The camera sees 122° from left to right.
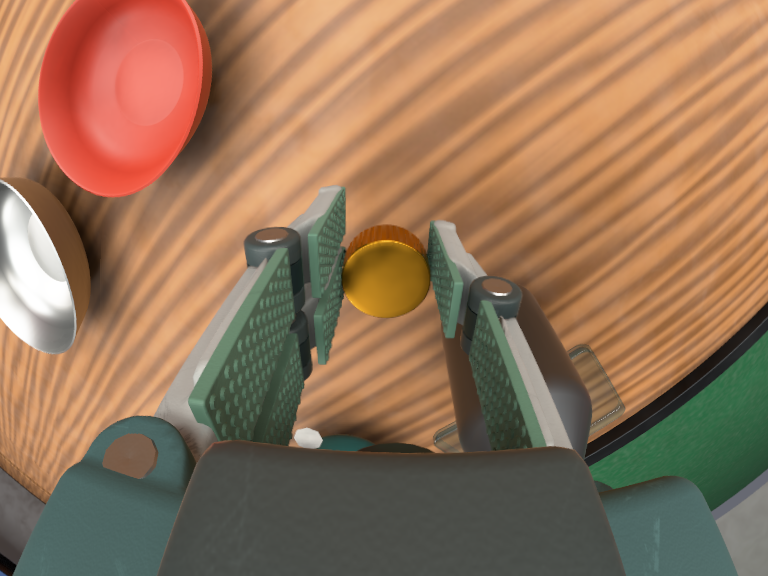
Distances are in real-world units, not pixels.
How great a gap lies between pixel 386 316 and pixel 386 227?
0.047 meters

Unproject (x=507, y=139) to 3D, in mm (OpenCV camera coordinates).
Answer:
(78, -93, 205)

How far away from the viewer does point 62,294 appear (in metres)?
0.256

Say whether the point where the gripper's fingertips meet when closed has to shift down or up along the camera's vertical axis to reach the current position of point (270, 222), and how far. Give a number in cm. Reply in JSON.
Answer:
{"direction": "up", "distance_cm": 3.1}

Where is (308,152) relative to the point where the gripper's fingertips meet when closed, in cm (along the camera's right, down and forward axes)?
(-4.8, -7.1, 3.7)

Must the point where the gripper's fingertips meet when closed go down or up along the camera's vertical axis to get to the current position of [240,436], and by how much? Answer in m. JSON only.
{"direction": "down", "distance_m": 0.046}

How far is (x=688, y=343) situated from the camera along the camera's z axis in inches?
11.44

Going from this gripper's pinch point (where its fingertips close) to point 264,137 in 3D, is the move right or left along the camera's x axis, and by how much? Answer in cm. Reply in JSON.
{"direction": "left", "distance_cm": 7.7}

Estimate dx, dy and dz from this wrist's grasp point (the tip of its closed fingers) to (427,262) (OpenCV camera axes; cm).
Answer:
(2.1, 0.1, 0.6)

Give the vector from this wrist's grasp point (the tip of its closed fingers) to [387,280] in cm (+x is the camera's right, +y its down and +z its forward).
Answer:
(0.0, 1.0, 0.7)

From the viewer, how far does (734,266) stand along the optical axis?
0.242 m

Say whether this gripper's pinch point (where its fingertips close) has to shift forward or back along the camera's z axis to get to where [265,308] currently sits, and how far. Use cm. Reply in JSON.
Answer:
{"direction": "back", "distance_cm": 8.4}

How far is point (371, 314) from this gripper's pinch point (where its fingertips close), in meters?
0.034

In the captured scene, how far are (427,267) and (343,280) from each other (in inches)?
1.68

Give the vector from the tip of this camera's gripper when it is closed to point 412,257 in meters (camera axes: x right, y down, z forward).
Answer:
(0.013, -0.001, 0.001)

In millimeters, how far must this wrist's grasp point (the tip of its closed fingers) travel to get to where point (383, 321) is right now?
108

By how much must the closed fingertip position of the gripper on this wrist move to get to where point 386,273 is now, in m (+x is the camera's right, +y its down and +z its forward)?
(0.000, 0.007, 0.005)

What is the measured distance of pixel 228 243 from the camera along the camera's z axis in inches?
9.59

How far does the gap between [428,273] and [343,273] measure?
43mm

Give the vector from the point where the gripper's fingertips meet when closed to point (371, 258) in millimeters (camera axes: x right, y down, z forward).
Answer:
(-7, -1, 1)
